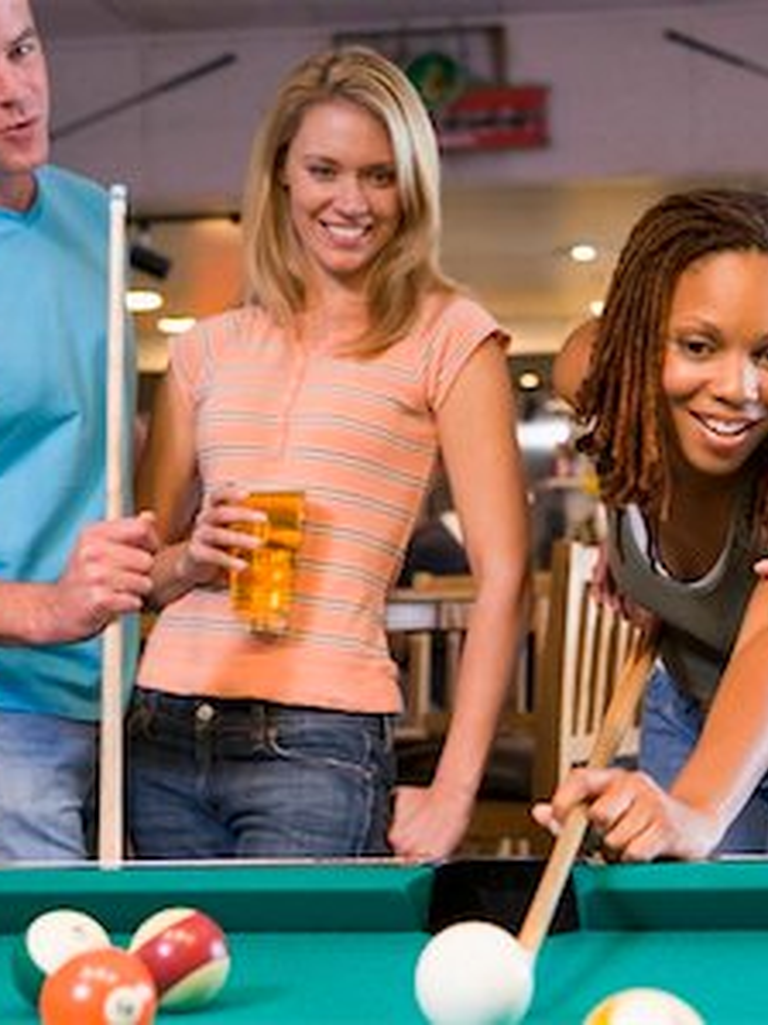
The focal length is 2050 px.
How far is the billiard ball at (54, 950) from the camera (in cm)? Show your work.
Endpoints: (19, 993), (103, 925)
Physical size ≈ 6.8 cm
Size in pixels = √((103 - 19)² + (993 - 925)²) = 108 px
Depth = focal length · physical size / size in pixels = 2050 · 6.8 / 108 = 129.1 cm
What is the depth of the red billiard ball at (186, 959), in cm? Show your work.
Endpoints: (182, 907), (182, 1011)
Physical size ≈ 6.5 cm
Size in pixels = 1011 - 907 = 104 px
Depth = focal length · physical size / size in pixels = 2050 · 6.5 / 104 = 128.1 cm
